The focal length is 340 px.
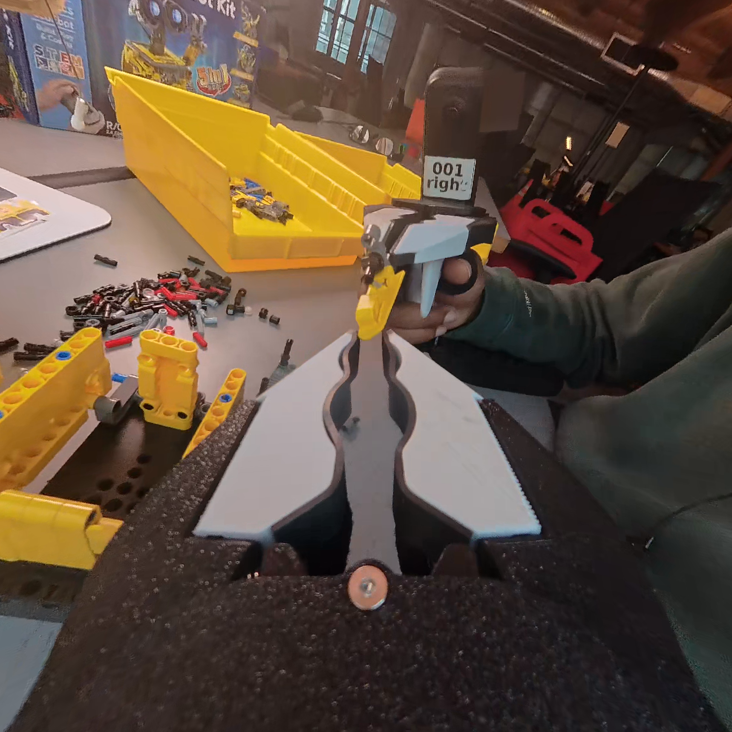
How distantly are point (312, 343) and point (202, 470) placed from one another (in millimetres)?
254

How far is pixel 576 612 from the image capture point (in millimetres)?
51

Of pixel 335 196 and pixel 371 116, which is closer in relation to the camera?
pixel 335 196

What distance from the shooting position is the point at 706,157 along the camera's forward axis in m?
4.497

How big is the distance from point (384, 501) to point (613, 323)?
304mm

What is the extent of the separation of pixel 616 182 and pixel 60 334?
20.459 feet

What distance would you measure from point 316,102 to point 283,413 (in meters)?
1.118

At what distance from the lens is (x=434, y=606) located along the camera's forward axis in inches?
1.94

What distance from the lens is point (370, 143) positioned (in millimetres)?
1031

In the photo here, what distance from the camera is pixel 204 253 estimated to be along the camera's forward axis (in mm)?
378

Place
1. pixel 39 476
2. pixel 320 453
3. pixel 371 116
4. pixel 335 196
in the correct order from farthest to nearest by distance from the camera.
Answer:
pixel 371 116 → pixel 335 196 → pixel 39 476 → pixel 320 453

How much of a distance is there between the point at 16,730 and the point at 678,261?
462 millimetres

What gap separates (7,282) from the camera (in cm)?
25.6

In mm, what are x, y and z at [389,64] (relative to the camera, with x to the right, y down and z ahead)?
(278, -3597, 4126)

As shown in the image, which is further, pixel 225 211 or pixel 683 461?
pixel 225 211

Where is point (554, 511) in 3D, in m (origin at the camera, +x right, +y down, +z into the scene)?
(0.037, 0.029, 0.066)

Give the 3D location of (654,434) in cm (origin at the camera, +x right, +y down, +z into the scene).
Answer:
(20.8, 4.9, 24.1)

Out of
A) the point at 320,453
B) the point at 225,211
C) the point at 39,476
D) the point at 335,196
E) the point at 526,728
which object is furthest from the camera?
the point at 335,196

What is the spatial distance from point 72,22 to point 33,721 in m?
0.684

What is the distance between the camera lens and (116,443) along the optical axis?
171 millimetres

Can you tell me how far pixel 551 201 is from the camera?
169.79 inches

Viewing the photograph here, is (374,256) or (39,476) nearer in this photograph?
(374,256)

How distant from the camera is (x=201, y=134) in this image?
50.0cm
